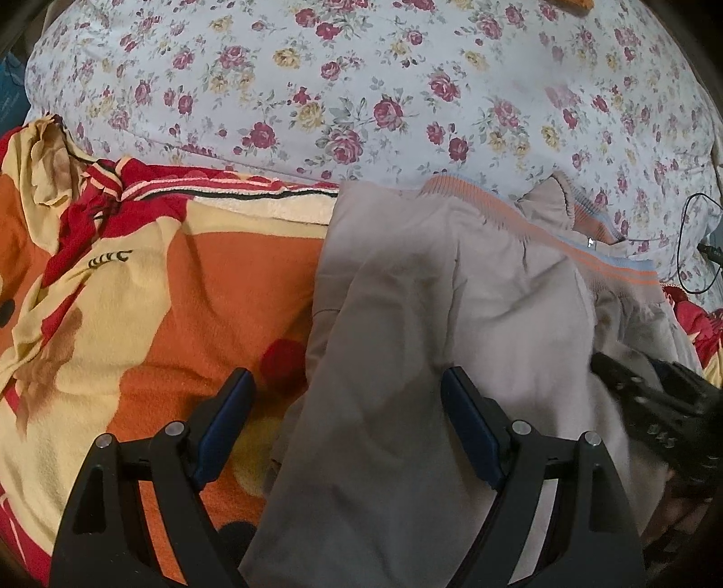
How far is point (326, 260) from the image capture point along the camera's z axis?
14.6 cm

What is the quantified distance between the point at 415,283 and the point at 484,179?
16.7 centimetres

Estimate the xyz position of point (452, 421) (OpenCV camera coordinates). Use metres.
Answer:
(0.037, 0.045, 0.089)

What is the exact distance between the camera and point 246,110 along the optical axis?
0.638ft

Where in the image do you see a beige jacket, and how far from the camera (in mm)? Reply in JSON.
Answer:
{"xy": [429, 326], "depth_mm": 114}

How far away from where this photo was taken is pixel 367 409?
0.091 metres

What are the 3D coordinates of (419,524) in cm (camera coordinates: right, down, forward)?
(2.4, 7.6, 6.8)

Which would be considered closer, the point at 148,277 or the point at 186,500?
the point at 186,500

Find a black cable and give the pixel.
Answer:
[713,255]

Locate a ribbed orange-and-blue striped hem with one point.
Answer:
[588,258]

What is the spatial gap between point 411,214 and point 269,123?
15.4cm

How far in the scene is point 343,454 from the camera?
80mm

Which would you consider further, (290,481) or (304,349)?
(304,349)

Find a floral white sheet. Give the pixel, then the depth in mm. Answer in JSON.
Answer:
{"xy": [362, 82], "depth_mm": 182}

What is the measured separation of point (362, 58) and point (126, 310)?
26.1 cm

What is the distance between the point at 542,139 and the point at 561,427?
25.2cm

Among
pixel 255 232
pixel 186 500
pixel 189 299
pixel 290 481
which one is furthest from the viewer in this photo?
pixel 255 232

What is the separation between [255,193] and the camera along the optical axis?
221 mm

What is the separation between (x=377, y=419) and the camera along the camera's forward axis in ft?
0.293

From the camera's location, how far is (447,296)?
12.4 cm

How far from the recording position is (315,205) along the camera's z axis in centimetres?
21.6
